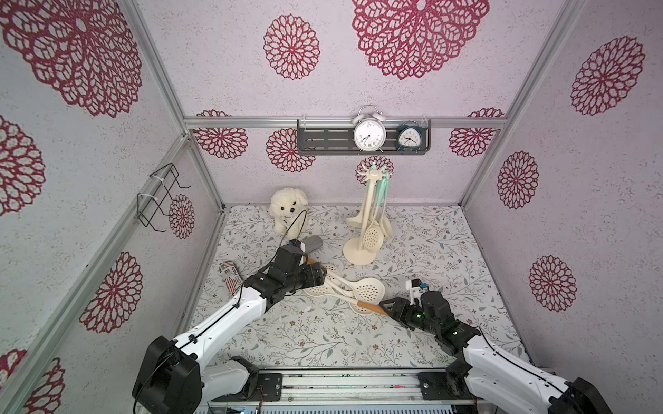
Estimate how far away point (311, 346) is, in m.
0.84
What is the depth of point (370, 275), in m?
1.00
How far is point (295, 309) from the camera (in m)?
0.91
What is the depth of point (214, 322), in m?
0.48
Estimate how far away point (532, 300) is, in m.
0.87
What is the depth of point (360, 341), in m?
0.84
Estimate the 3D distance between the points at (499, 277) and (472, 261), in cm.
12.2
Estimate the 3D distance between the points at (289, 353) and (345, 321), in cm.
20.6
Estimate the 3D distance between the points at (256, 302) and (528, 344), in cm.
93.4
